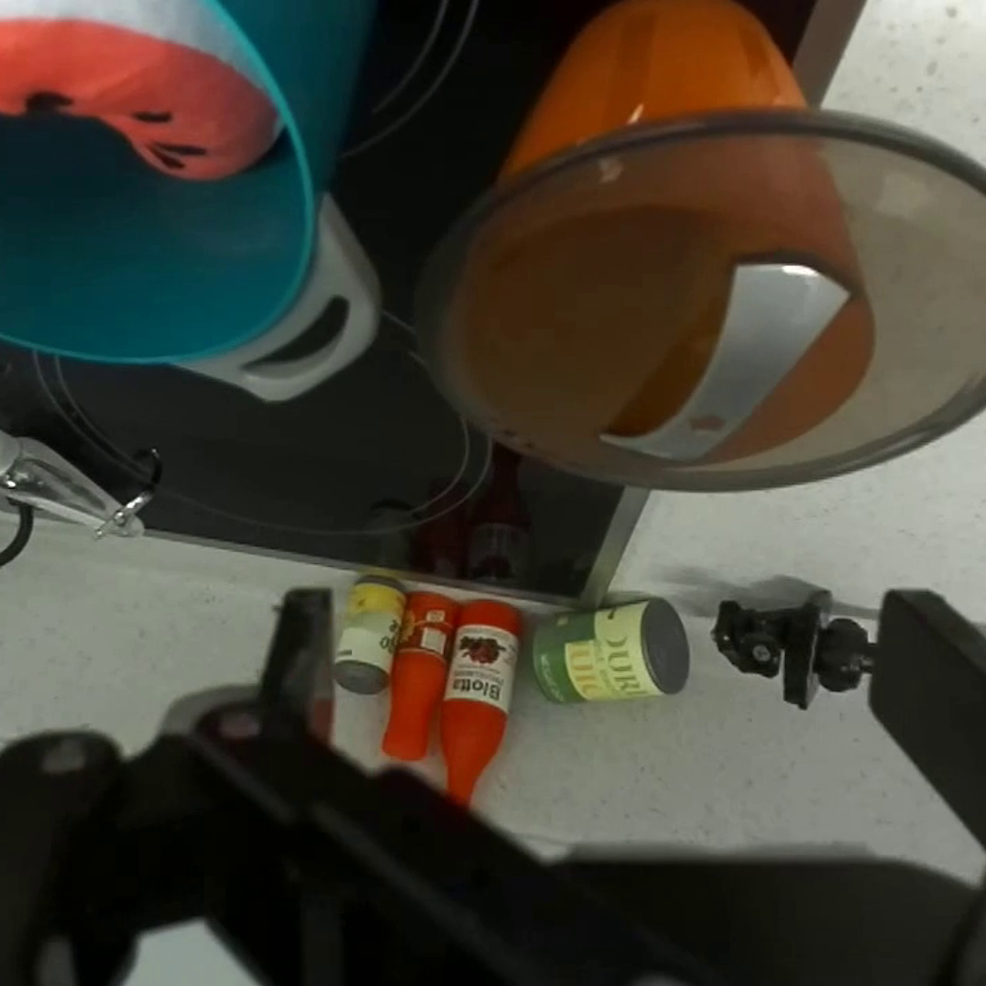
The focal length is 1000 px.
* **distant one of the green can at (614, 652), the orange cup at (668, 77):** green can
